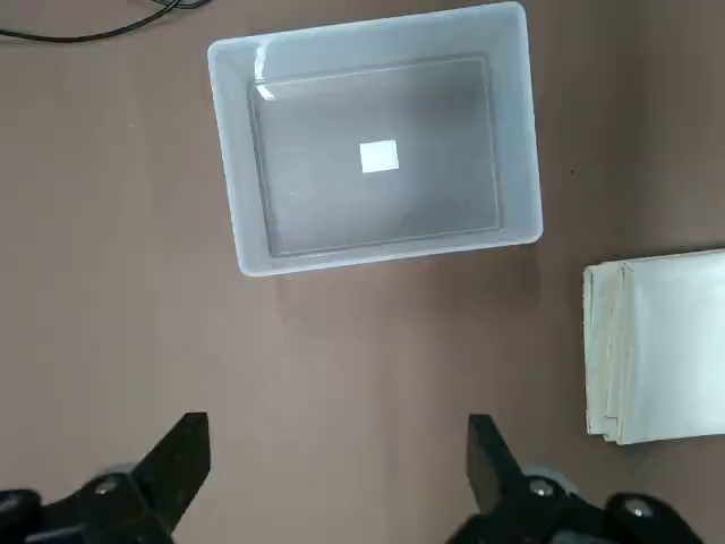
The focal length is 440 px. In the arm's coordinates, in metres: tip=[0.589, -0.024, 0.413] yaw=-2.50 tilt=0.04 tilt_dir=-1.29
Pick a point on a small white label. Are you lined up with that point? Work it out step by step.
Small white label: pixel (378, 155)
Where the gripper would land: (359, 287)
Gap right in the picture ~ 0.026 m
Gap up in the picture ~ 0.167 m
Picture right, in the arm's axes = (cos(yaw), sin(yaw)) = (cos(-2.50), sin(-2.50)) = (-0.801, -0.598)
Picture up, in the arm's axes = (-sin(yaw), cos(yaw)) = (0.598, -0.801)
Move = gap right * picture right + gap up * picture up = 0.026 * (-0.801, -0.598) + 0.167 * (0.598, -0.801) = (0.079, -0.149) m
Goal = tip + move = (0.589, -0.024) + (0.079, -0.149) = (0.668, -0.173) m
Length of the move = sqrt(0.079**2 + (-0.149)**2) = 0.169 m
Lined up (within 0.02 m)? 0.169 >= 0.02, so no
